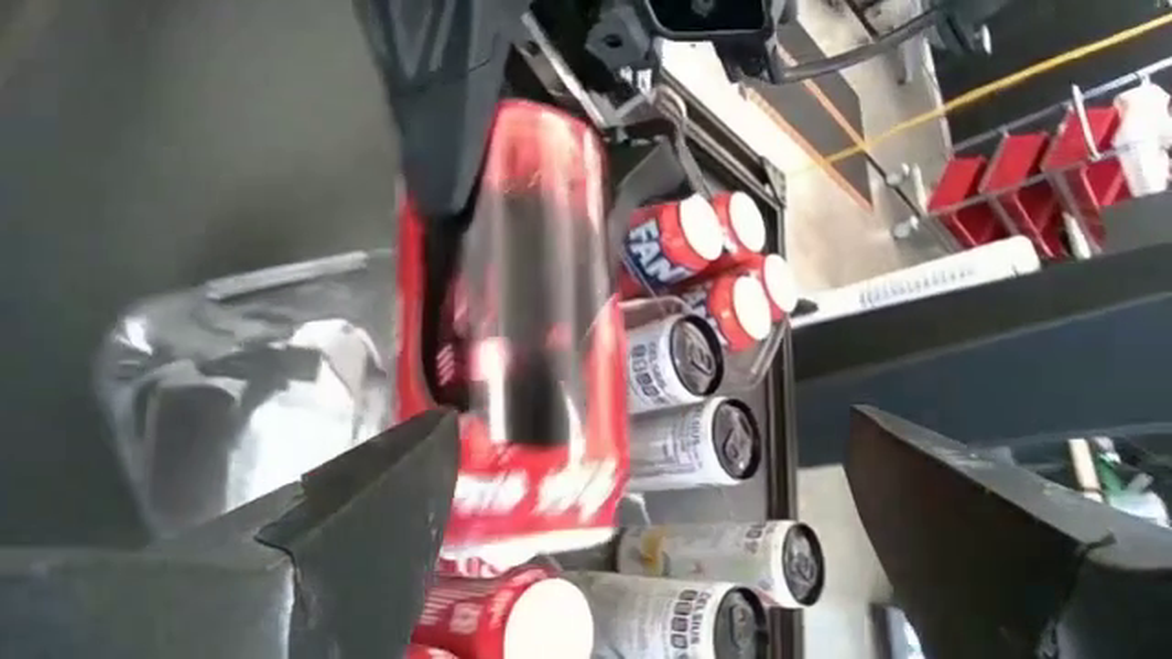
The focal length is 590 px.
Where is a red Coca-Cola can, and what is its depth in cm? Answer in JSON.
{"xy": [738, 211], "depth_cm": 55.1}
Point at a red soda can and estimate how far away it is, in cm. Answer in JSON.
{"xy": [672, 244], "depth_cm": 49.8}
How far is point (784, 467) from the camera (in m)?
0.68
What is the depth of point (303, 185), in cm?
39.7
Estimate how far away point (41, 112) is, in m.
0.31
